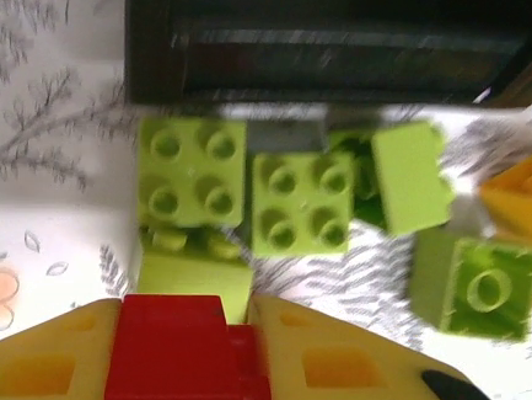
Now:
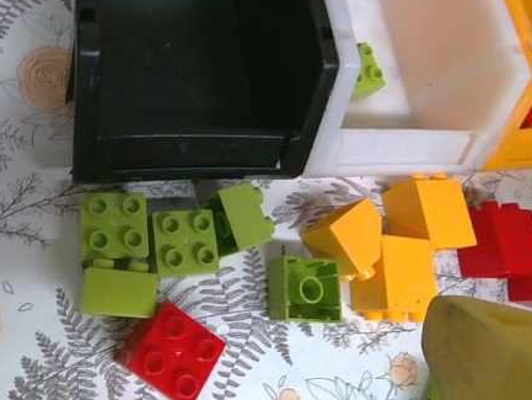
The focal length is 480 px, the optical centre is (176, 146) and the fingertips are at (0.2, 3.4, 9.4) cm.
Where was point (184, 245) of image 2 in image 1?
[300, 212]
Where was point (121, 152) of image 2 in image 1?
[212, 61]
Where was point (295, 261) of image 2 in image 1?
[474, 247]
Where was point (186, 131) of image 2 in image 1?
[331, 27]
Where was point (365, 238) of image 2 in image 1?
out of view
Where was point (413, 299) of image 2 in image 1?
out of view
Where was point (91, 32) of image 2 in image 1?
out of view
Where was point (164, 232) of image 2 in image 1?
[270, 190]
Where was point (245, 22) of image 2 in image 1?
out of view
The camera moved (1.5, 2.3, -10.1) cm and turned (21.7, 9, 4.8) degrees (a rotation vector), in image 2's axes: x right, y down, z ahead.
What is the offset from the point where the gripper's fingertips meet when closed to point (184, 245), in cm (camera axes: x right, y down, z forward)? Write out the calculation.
Same point in image 1: (300, 212)
Lens distortion: small
Without the rotation = (300, 212) rotated by (-21.7, -9, -4.8) degrees = (246, 403)
Shift in y = 403 - 245 = 158 px
Pixels from centre = 403 - 146 = 257 px
Depth = (focal length * move down - pixels from centre * move ahead) / shift = (480 * 2.3 - 257 * (-10.1)) / 158 = (1104 - (-2595.7)) / 158 = 3699.7 / 158 = 23.4 cm
Right of the camera = (x - centre x) * depth / focal length = (184 - 176) * 23.4 / 480 = 0.4 cm
Down from the camera = (y - centre y) * depth / focal length = (245 - 146) * 23.4 / 480 = 4.8 cm
From the fingertips = (right, down, depth) - fingertips = (0.4, 4.8, 23.4) - (0.2, 3.4, 9.4) = (0.2, 1.4, 14.0) cm
Is that point where the fingertips would close? no
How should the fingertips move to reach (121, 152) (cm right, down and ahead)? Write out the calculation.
Same point in image 1: (212, 61)
Lens distortion: small
Without the rotation = (212, 61) rotated by (-21.7, -9, -4.8) degrees = (136, 246)
Shift in y = 246 - 152 = 94 px
Pixels from centre = 246 - 146 = 100 px
Depth = (focal length * move down - pixels from centre * move ahead) / shift = (480 * 2.3 - 100 * (-10.1)) / 94 = (1104 - (-1010)) / 94 = 2114 / 94 = 22.5 cm
Right of the camera = (x - centre x) * depth / focal length = (121 - 176) * 22.5 / 480 = -2.6 cm
Down from the camera = (y - centre y) * depth / focal length = (152 - 146) * 22.5 / 480 = 0.3 cm
From the fingertips = (right, down, depth) - fingertips = (-2.6, 0.3, 22.5) - (0.2, 3.4, 9.4) = (-2.8, -3.1, 13.1) cm
Is that point where the fingertips would close? no
